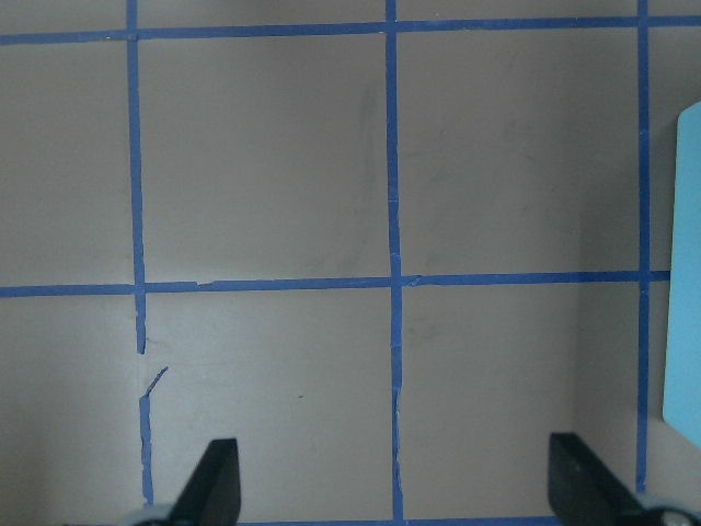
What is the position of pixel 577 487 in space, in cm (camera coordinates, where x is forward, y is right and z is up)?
(12.7, 5.5, -5.7)

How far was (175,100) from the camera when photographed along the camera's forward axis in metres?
0.476

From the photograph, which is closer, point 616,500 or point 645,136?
point 616,500

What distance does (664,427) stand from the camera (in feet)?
1.617

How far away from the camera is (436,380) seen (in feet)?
1.610

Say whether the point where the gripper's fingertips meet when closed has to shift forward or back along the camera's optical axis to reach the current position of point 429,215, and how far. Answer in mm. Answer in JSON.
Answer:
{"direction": "forward", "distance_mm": 322}

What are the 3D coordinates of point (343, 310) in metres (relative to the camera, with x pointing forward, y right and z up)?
(0.487, -0.013, -0.049)

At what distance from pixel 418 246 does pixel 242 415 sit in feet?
0.780

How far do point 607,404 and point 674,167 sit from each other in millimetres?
236

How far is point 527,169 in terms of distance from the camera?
47.9cm

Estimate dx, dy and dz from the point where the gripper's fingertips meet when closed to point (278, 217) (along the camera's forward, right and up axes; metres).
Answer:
(0.323, -0.085, 0.100)

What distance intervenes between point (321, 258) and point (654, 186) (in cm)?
32.3

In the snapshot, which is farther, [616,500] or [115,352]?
[115,352]

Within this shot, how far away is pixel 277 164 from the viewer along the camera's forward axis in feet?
1.573

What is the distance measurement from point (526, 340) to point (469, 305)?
65mm

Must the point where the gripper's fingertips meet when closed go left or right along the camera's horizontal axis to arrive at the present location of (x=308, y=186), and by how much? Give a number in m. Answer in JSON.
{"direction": "left", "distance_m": 0.057}

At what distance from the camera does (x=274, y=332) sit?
0.489 m

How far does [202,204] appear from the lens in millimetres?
482

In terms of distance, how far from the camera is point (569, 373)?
490 mm

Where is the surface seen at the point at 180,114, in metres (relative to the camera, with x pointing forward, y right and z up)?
(0.477, -0.167, 0.137)

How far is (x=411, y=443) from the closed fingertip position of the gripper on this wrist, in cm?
35.8

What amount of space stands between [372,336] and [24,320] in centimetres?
33.8

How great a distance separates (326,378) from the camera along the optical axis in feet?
1.610

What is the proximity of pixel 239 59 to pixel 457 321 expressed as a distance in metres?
0.322
